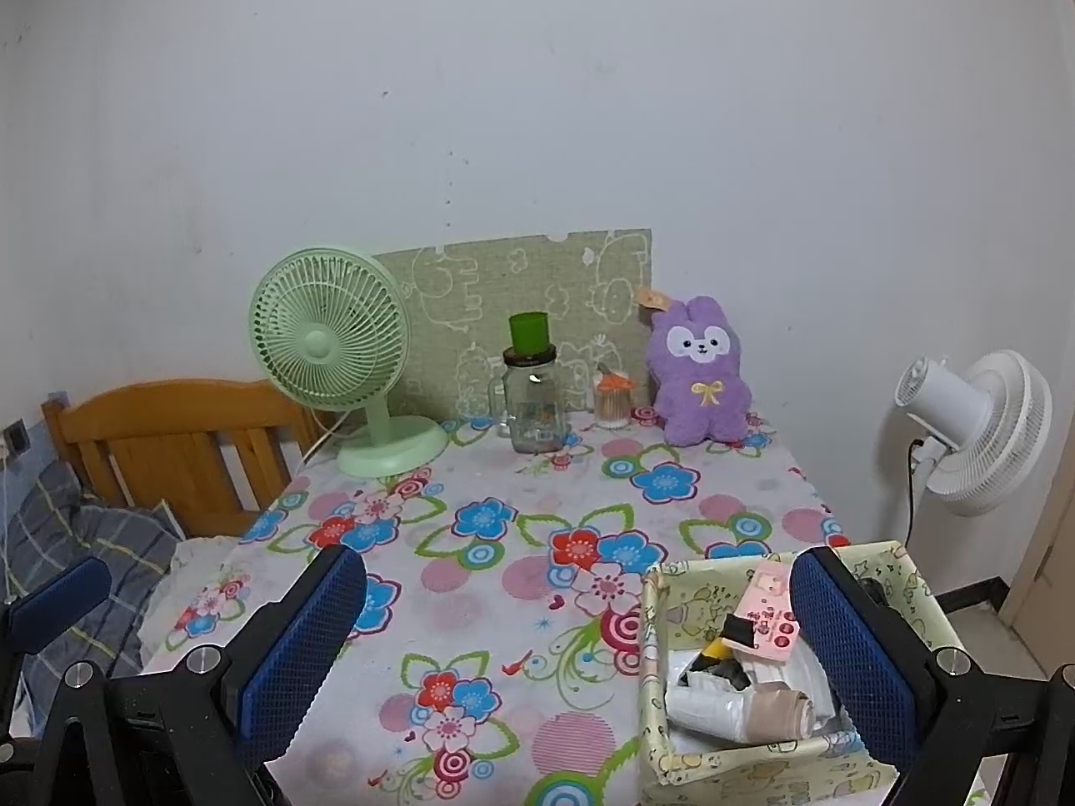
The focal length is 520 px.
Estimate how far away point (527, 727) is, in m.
0.318
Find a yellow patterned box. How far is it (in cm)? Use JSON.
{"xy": [773, 675], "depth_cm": 23.6}
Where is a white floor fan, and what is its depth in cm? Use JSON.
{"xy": [973, 442], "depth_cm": 63.3}
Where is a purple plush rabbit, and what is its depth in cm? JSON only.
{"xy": [700, 371], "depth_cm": 68.4}
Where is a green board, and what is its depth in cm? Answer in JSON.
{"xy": [523, 317], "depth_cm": 66.4}
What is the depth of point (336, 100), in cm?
63.7
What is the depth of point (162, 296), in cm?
74.4
